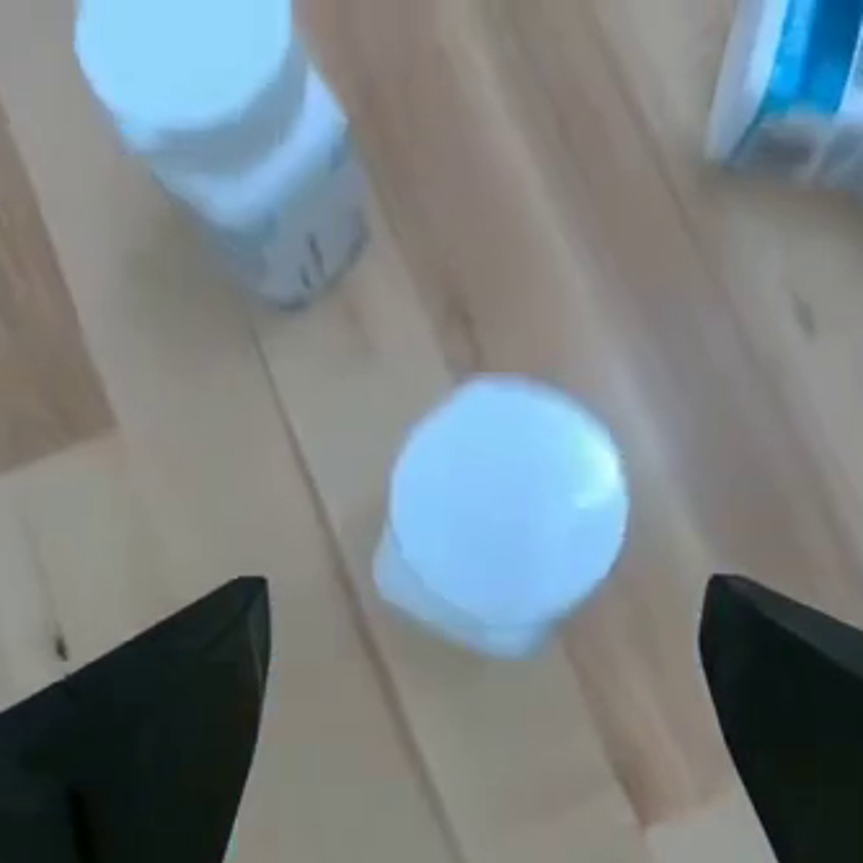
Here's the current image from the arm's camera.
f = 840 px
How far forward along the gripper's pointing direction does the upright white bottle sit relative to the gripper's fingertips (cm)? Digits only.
3.0
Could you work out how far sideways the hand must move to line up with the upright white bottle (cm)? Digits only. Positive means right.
0.3
